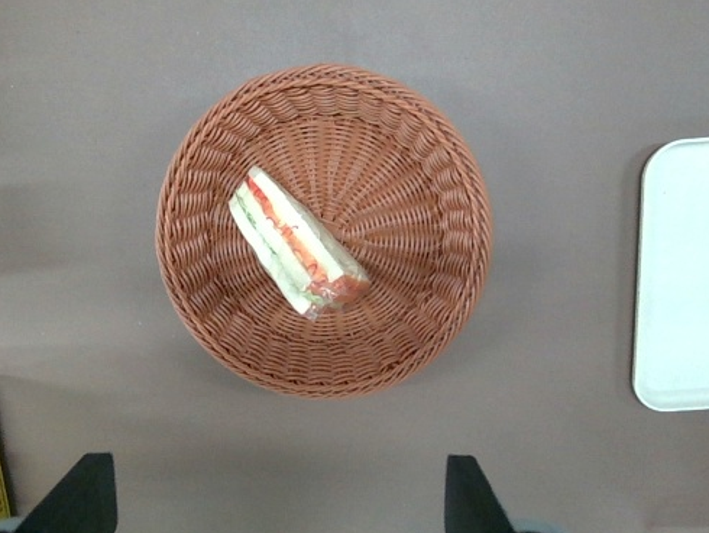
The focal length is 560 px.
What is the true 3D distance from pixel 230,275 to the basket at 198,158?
11.9 cm
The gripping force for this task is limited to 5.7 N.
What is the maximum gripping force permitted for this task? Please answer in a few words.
5.7 N at most
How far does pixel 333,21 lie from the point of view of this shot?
50.6 cm
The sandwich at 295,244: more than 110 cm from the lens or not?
no
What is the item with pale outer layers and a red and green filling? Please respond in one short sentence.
It is a sandwich.
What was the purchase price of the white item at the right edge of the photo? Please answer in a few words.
The photo cannot tell.
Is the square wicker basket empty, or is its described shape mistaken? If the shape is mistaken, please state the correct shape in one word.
Round
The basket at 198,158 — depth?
48.3 cm
